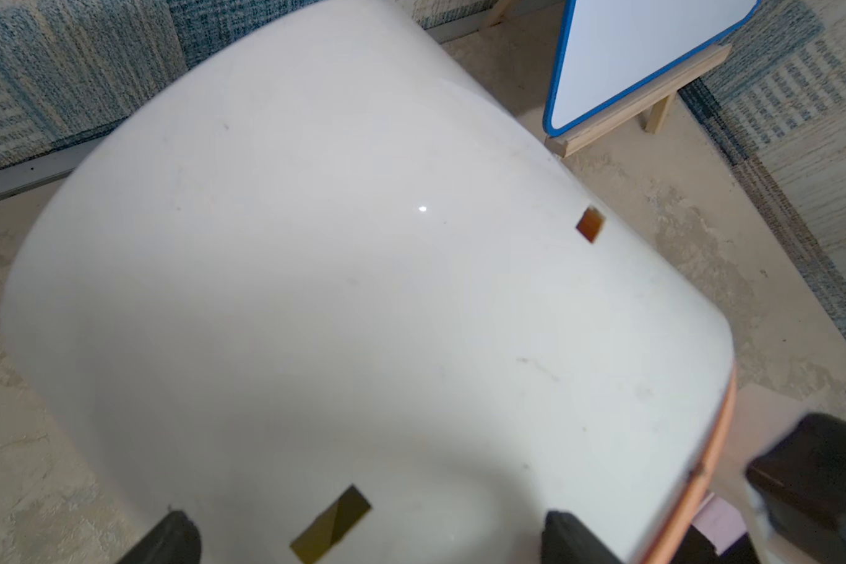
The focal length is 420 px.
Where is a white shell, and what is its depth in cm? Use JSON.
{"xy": [345, 257], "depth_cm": 11.3}
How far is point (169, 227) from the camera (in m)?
0.12
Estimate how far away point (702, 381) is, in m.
0.12
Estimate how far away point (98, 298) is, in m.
0.12
